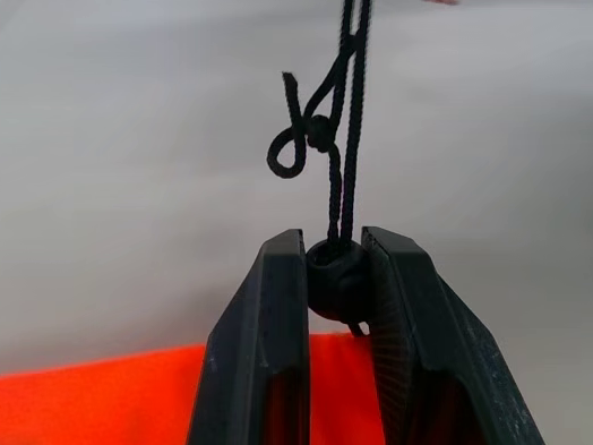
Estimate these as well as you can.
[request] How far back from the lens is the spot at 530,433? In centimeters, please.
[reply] 5.8 cm
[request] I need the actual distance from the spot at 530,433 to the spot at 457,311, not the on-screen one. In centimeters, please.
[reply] 1.9 cm
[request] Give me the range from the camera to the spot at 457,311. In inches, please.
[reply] 2.8 in
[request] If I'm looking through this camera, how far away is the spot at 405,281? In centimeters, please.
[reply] 7.4 cm
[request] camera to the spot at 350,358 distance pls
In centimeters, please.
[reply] 9.9 cm
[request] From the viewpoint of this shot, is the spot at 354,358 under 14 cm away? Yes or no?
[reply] yes
